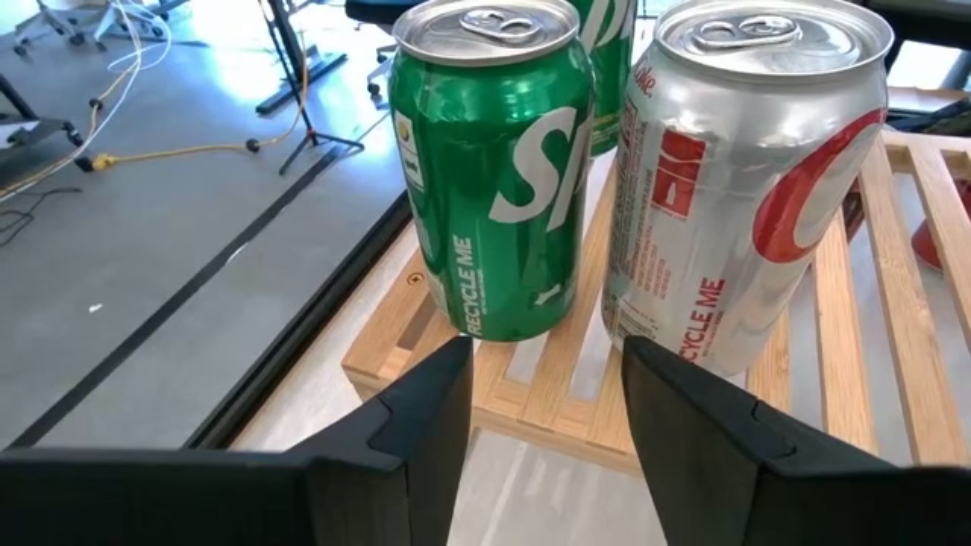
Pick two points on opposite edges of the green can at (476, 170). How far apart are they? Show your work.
True size ≈ 5.8 cm
Opposite edges: (404, 170), (584, 170)
Size in the image = 584 − 404 = 180 px
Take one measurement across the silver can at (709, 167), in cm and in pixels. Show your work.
True size ≈ 6.0 cm
Opposite edges: (621, 142), (840, 204)
Size in the image = √((840 − 621)² + (204 − 142)²) = 228 px
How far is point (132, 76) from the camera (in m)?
3.067
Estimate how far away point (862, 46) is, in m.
0.111
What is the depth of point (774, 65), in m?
0.109
